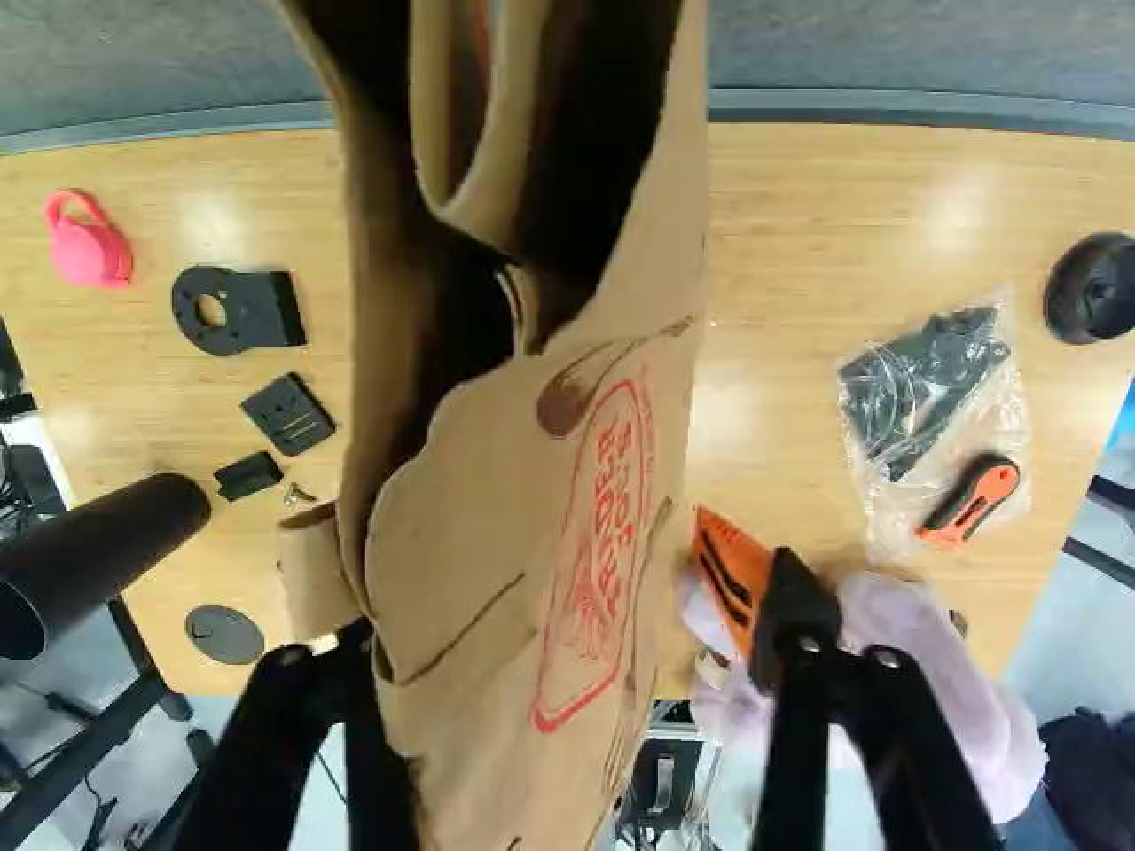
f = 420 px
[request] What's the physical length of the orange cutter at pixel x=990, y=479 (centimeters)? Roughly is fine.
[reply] 11 cm.
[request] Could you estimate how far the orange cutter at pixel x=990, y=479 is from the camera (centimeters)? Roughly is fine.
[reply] 39 cm.
